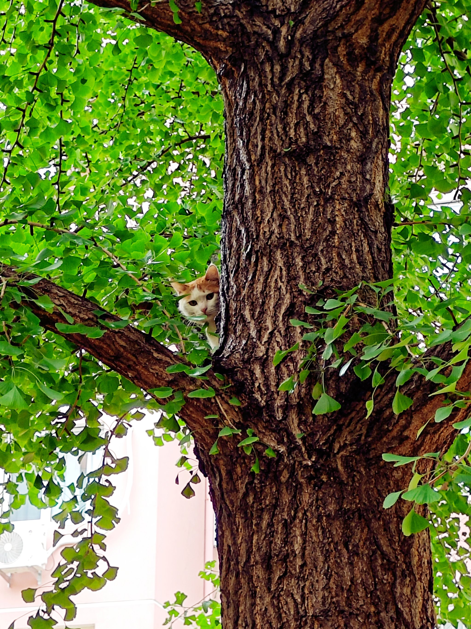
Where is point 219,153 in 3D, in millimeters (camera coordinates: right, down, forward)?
(-60, -591, 4746)

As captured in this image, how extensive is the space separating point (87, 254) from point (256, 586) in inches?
50.0

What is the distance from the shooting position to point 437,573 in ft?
14.0

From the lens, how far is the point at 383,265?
2.53 meters

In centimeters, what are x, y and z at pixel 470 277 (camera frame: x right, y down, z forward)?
(50, -8, 275)

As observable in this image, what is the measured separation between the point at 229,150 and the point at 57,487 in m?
0.83

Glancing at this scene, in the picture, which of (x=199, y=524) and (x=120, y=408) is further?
(x=199, y=524)

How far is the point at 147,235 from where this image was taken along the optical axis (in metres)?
3.16

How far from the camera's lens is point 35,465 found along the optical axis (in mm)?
3777

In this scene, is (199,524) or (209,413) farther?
(199,524)

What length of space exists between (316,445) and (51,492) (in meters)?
0.85

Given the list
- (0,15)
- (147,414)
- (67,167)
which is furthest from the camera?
(147,414)

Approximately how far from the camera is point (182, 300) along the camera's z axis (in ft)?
14.7

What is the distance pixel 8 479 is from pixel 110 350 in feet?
5.08

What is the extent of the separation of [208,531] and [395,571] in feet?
23.2

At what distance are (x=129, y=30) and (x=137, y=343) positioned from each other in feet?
7.61

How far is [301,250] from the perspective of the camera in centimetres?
248

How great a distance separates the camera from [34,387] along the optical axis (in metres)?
2.52

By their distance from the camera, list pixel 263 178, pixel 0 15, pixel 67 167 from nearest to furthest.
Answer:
1. pixel 263 178
2. pixel 0 15
3. pixel 67 167

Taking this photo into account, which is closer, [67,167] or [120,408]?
[120,408]

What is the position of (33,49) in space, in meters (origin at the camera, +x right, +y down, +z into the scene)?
(-0.47, -0.62, 3.01)

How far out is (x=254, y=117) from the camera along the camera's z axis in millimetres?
2664

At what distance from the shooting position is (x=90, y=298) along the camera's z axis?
2.69 meters
